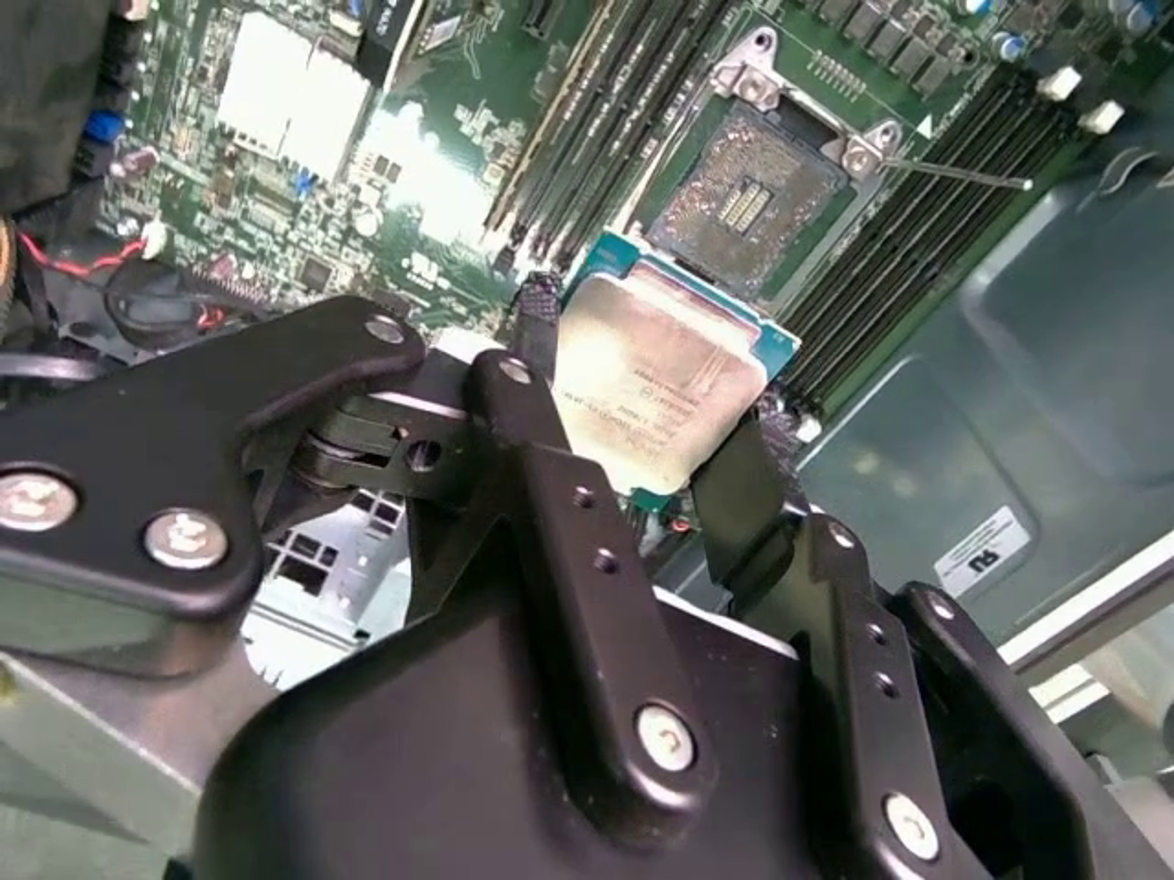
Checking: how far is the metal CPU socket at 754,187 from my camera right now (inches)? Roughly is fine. roughly 11 inches
